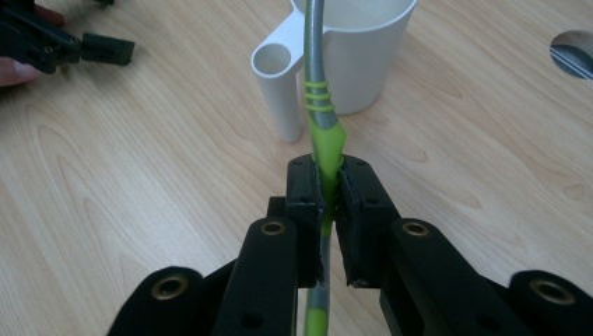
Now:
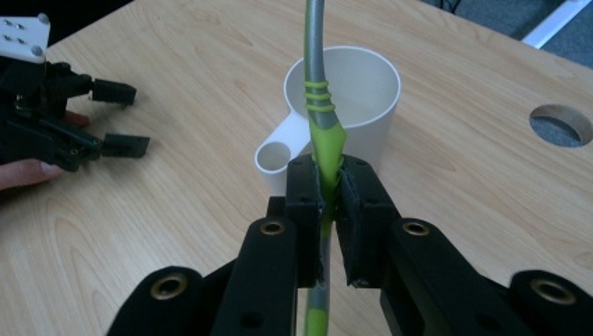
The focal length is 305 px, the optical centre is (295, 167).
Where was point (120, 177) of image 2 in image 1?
[105, 85]
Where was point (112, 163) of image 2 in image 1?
[94, 69]
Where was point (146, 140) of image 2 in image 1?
[130, 45]
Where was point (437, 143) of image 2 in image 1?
[446, 67]
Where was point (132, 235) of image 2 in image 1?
[120, 146]
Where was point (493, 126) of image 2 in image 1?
[508, 52]
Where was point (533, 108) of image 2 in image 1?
[557, 34]
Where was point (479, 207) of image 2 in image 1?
[479, 136]
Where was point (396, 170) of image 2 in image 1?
[400, 93]
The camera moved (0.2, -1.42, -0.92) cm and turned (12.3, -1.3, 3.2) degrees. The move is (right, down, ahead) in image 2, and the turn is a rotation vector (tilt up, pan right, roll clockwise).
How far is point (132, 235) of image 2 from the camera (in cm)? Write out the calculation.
In image 1: (120, 146)
Lens distortion: small
With the camera's turn undone = (120, 146) rotated by (-12.3, 1.3, -3.2) degrees = (128, 221)
Parallax in y = 221 - 235 = -14 px
Pixels from centre = 221 - 167 = 54 px
Depth = (focal length × move down - pixels from centre × move ahead) / parallax = (305 × (-1.42) - 54 × (-0.92)) / (-14) = (-433.1 - (-49.68)) / (-14) = -383.42 / (-14) = 27.4 cm
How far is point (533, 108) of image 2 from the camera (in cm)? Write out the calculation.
In image 1: (557, 34)
Lens distortion: small
With the camera's turn undone = (557, 34) rotated by (-12.3, 1.3, -3.2) degrees = (544, 91)
Parallax in y = 91 - 108 = -17 px
Pixels from centre = 91 - 167 = -76 px
Depth = (focal length × move down - pixels from centre × move ahead) / parallax = (305 × (-1.42) - (-76) × (-0.92)) / (-17) = (-433.1 - 69.92) / (-17) = -503.02 / (-17) = 29.6 cm
